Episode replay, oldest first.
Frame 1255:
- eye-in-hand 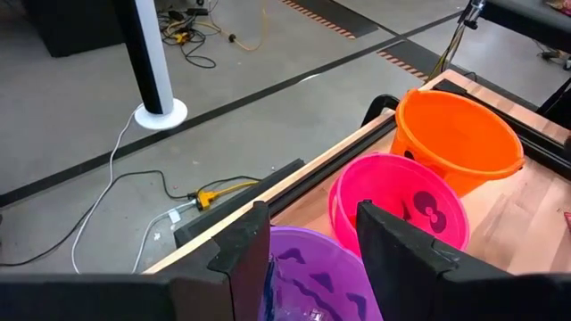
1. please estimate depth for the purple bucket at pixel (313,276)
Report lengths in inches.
Estimated at 11.6 inches.
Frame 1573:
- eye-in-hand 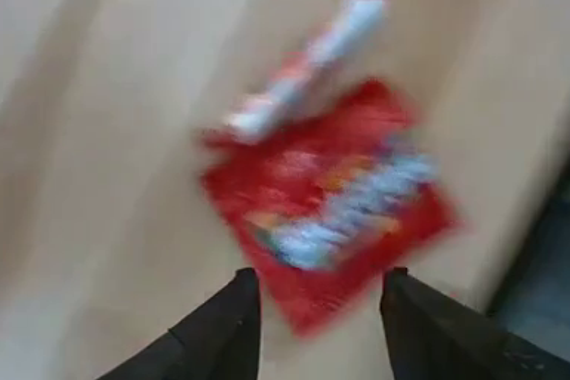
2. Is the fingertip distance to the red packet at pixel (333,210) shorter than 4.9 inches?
Yes
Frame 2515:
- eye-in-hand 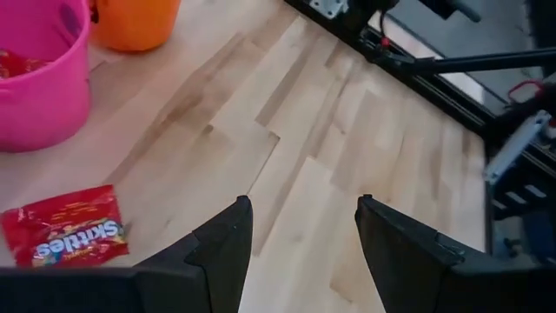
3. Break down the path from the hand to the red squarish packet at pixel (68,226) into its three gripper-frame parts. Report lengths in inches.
7.6 inches to the left, 3.2 inches down and 4.3 inches forward from the fingertips.
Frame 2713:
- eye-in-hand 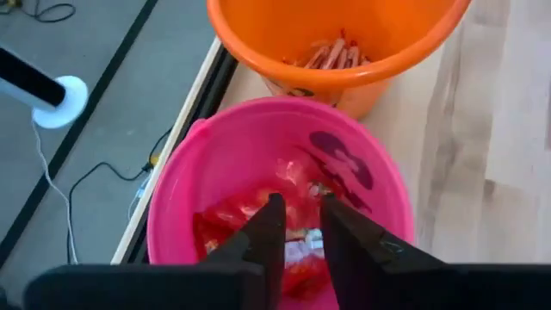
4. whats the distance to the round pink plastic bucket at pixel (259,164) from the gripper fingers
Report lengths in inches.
roughly 5.0 inches
